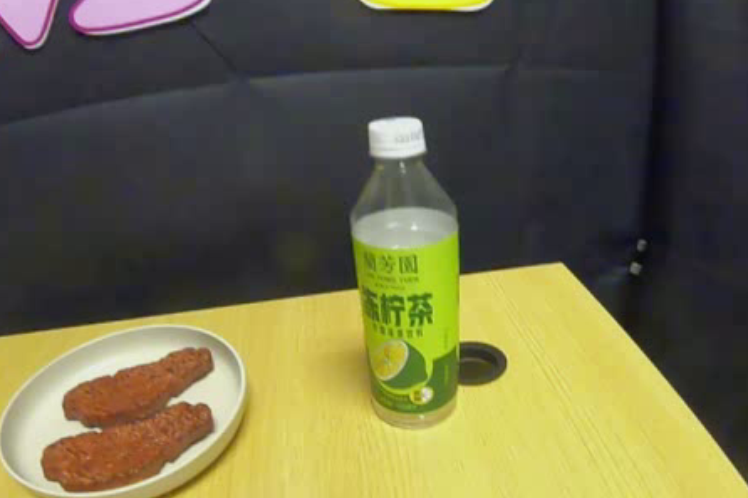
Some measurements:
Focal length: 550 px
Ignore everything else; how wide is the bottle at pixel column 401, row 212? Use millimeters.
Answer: 57
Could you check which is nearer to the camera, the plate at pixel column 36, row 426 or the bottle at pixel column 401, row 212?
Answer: bottle
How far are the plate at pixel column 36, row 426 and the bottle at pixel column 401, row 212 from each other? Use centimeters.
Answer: 33.4
